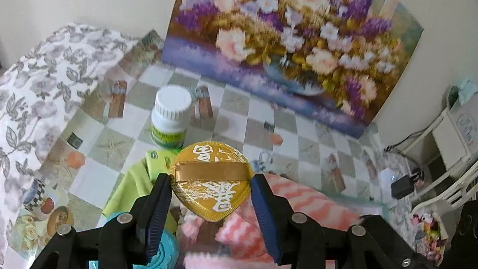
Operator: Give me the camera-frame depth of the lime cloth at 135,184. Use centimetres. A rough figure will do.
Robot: It's about 28 cm away.
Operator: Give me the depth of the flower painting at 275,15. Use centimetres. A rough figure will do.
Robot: It's about 37 cm away.
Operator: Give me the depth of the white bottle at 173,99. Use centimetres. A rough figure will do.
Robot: It's about 28 cm away.
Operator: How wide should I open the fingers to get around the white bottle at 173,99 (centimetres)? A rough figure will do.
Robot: 6 cm
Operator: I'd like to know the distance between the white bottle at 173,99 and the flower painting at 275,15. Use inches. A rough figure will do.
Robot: Estimated: 11 in.
